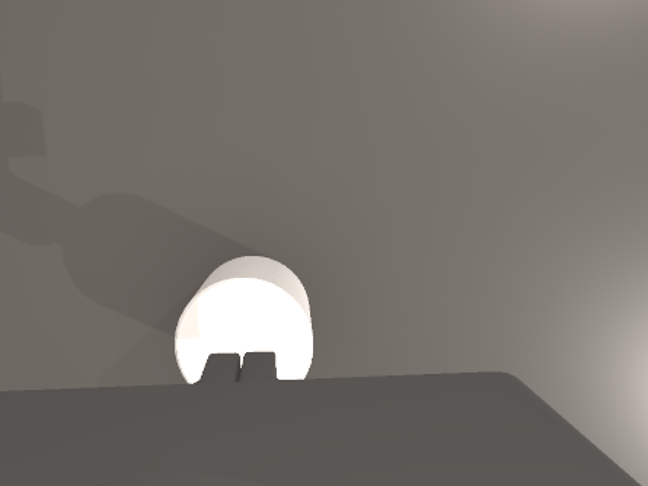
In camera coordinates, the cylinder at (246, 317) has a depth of 7 inches.
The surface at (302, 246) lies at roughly 8 inches from the camera.
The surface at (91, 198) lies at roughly 8 inches from the camera.
